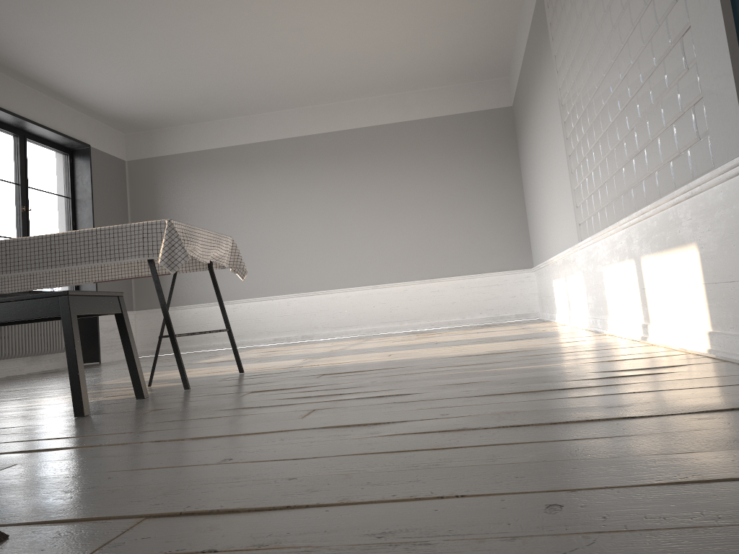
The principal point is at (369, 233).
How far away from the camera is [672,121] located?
2325 mm

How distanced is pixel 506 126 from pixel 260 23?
343 cm

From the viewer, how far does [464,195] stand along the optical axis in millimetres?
7888

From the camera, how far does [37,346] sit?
22.0ft

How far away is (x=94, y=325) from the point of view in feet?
24.5

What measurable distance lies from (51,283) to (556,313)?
4384 millimetres

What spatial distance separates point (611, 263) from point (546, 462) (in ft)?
9.37

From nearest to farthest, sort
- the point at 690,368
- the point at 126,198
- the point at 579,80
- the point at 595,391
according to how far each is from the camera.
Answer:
the point at 595,391, the point at 690,368, the point at 579,80, the point at 126,198

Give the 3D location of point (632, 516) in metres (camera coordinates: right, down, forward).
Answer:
(0.30, 0.32, 0.73)

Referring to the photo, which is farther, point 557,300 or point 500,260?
point 500,260

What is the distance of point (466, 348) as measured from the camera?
3724 millimetres

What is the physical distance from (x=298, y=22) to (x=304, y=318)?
3678mm

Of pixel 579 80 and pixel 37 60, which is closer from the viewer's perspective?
pixel 579 80

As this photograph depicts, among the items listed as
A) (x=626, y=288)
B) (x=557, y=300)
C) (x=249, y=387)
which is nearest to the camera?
(x=249, y=387)

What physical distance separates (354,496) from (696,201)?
1.83 metres

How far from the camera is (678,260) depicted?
2.50 meters

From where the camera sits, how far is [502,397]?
1.72m

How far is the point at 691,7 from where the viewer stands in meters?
2.02

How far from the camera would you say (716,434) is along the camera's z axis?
1077 millimetres

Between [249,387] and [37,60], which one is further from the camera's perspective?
[37,60]

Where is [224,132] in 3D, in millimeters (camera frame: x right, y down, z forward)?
(-1916, -1338, 8456)

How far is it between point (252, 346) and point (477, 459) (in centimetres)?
702

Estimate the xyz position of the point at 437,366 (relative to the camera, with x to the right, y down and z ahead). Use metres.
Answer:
(0.30, 0.58, 2.78)
